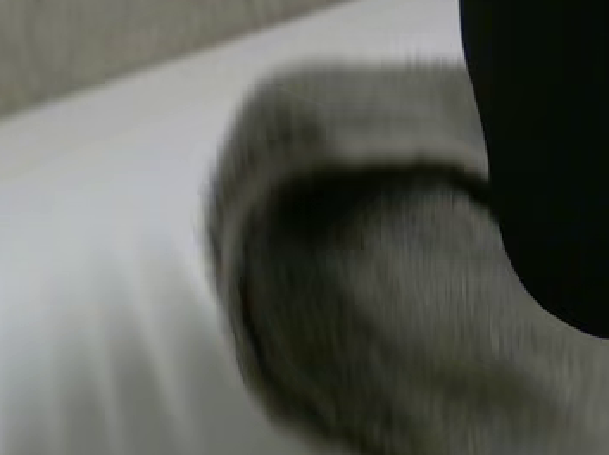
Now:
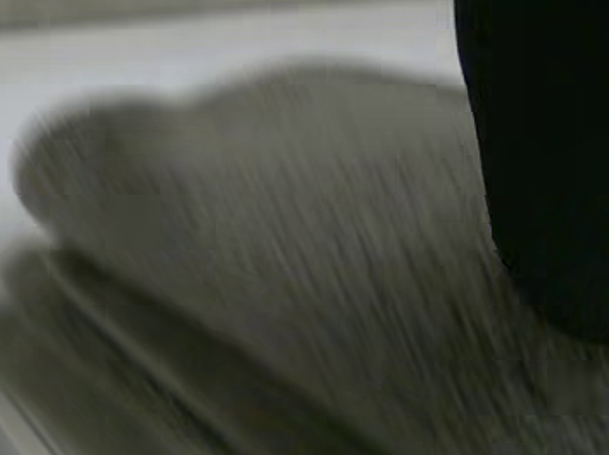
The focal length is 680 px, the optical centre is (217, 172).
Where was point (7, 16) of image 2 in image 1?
[279, 7]
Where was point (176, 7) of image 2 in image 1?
out of view
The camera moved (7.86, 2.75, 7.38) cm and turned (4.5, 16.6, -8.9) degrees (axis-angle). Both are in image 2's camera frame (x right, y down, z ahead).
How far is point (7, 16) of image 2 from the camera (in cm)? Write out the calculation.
Same point in image 1: (279, 7)
Lens distortion: small
With the camera's turn undone = (279, 7) rotated by (-4.5, -16.6, 8.9) degrees = (102, 57)
Disparity in x = 102 - 7 = 95 px
Pixels from centre = 102 - 217 = -115 px
Depth = (focal length * move right - pixels from centre * move ahead) / disparity = (680 * 7.86 - (-115) * 7.38) / 95 = (5344.8 - (-848.7)) / 95 = 6193.5 / 95 = 65.2 cm
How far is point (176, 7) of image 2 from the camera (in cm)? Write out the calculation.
Same point in image 1: out of view, so can't triangulate
Depth ~ 71.9 cm
